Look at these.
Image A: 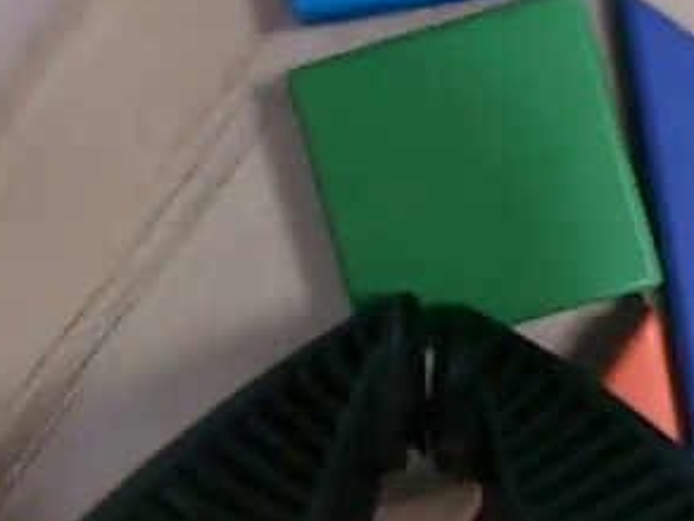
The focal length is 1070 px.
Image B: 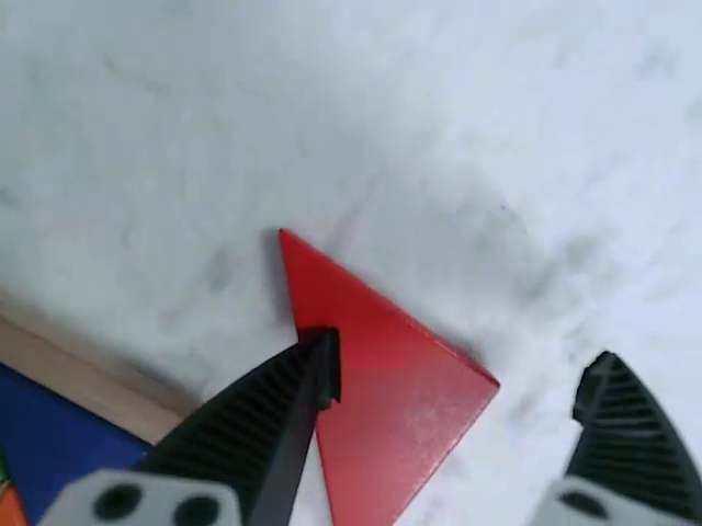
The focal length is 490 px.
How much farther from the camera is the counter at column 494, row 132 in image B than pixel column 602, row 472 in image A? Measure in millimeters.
25
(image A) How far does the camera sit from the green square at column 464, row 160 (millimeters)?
127
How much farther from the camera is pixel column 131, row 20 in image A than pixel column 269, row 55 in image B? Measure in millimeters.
26
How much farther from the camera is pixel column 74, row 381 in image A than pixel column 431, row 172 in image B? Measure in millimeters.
21
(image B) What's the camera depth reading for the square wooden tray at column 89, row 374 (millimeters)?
116
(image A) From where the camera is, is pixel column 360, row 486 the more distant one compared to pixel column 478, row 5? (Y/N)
N
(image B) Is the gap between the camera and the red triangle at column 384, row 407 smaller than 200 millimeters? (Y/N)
Y
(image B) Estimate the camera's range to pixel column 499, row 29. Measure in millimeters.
119
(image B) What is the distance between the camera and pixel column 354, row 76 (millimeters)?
118
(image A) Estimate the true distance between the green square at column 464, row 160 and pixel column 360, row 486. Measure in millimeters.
41
